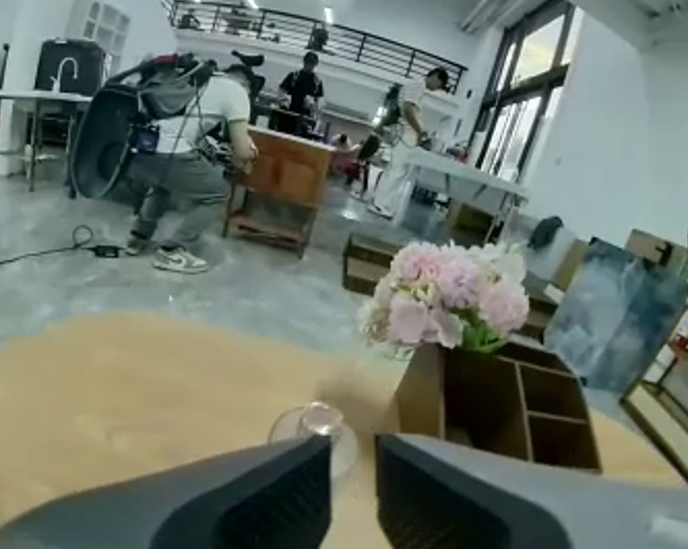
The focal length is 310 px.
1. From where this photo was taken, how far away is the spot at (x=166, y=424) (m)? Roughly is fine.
I'd say 0.24 meters.
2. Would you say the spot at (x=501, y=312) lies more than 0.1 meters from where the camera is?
Yes
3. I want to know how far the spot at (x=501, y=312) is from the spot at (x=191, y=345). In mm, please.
332 millimeters or so.
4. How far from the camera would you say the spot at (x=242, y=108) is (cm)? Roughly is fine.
The depth is 132 centimeters.
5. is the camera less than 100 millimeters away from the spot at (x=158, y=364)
No
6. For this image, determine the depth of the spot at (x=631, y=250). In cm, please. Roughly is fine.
Looks like 165 centimeters.
